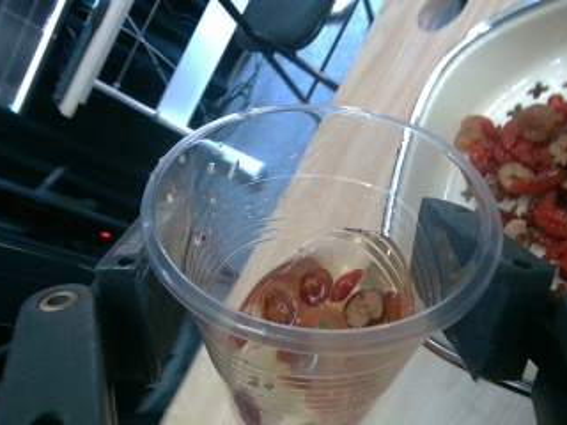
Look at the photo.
Which has the larger distance to the camera, the spot at (280, 133) or the spot at (103, 218)? the spot at (103, 218)
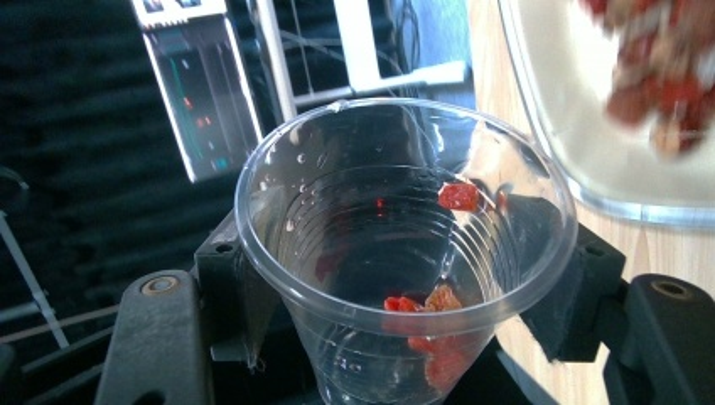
Which has the larger distance to the camera, the spot at (365, 19) or the spot at (623, 205)? the spot at (365, 19)
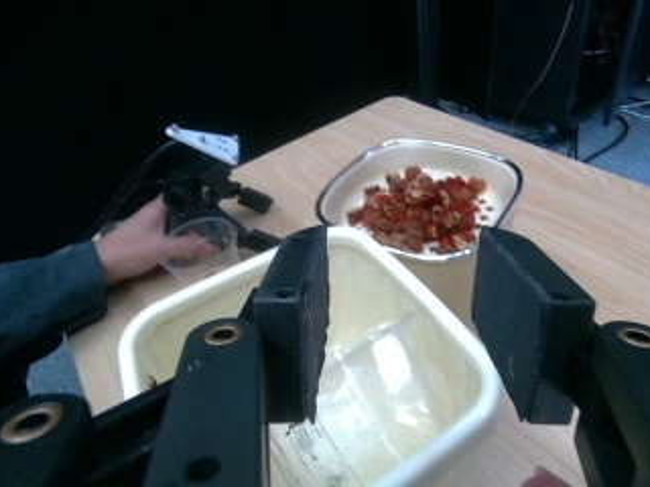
Which has the larger distance to the camera, the spot at (61, 197) or the spot at (340, 258)? the spot at (61, 197)
